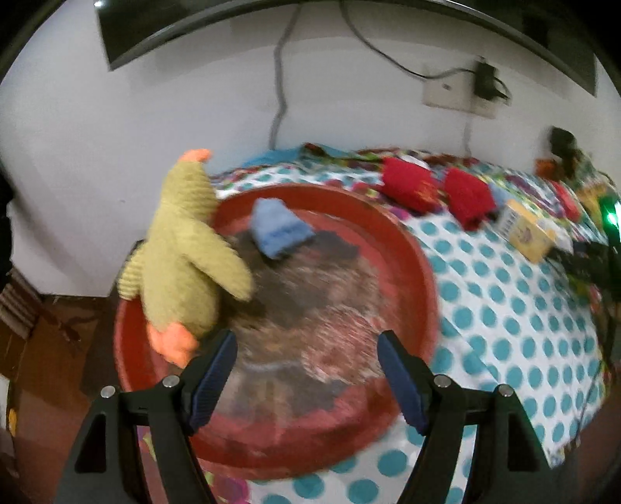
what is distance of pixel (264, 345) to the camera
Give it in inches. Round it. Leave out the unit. 8
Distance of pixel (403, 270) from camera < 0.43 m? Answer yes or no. Yes.
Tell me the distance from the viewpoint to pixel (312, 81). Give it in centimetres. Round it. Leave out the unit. 31
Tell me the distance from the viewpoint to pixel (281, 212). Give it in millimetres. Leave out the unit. 260
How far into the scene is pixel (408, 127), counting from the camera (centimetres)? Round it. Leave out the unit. 36
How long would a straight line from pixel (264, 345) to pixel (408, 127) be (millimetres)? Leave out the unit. 424
